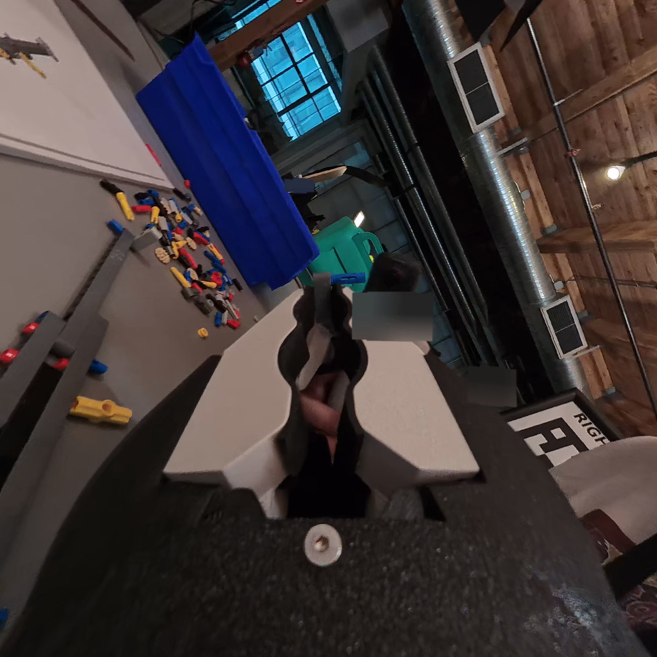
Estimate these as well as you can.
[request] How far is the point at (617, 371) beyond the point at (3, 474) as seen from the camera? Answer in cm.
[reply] 402.6 cm
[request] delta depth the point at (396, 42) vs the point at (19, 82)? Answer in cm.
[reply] 422.7 cm
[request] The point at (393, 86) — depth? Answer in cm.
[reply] 484.3 cm
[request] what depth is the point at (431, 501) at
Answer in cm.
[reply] 6.0 cm
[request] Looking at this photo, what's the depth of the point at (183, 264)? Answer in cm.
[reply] 28.2 cm
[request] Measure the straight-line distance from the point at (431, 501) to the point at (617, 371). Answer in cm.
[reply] 556.1 cm
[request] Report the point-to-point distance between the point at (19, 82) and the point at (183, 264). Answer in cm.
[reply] 14.3 cm
